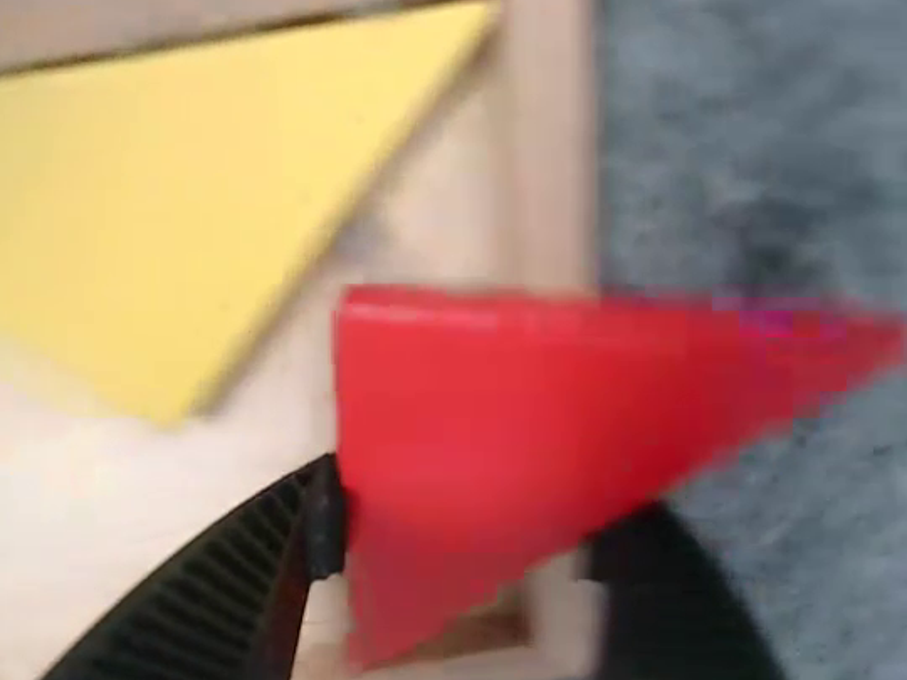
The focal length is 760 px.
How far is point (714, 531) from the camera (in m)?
0.126
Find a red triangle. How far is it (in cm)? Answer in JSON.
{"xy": [524, 449], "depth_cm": 11.1}
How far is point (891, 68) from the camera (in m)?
0.094
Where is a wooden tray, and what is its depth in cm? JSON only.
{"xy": [541, 163], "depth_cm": 9.7}
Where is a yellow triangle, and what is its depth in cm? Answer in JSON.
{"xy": [140, 214], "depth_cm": 9.2}
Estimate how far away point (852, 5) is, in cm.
9.1
